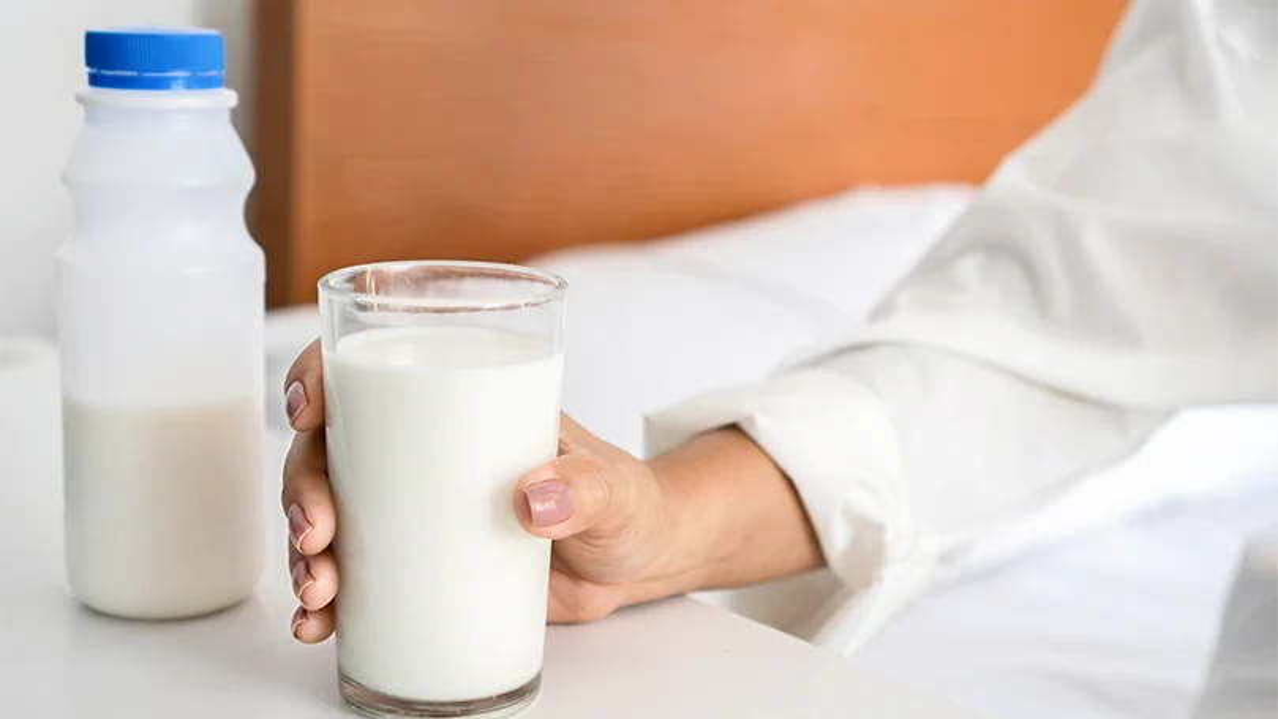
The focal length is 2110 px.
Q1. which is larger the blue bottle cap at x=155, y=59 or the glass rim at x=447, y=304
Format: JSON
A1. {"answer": "glass rim"}

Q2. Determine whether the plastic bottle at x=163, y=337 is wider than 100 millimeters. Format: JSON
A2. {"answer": false}

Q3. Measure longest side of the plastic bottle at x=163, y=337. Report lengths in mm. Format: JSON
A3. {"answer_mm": 186}

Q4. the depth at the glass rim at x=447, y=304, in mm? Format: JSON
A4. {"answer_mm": 595}

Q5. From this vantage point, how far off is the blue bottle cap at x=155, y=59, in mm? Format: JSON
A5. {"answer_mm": 649}

